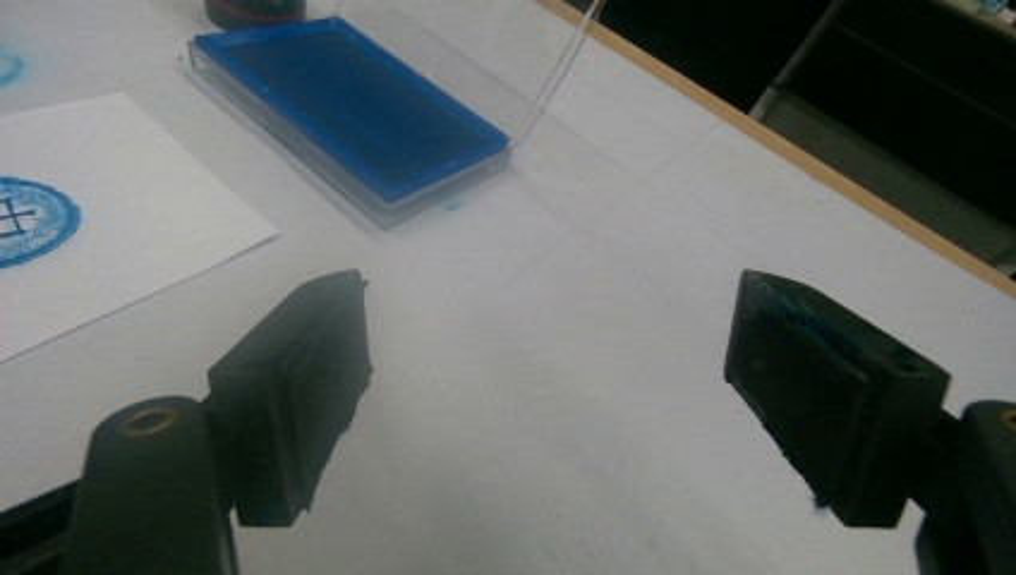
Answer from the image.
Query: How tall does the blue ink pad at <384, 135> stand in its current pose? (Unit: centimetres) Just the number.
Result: 1.6
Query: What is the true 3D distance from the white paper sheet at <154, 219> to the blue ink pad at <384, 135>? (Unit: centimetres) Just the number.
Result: 9.8
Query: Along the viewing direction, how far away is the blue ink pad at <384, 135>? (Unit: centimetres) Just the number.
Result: 23.7
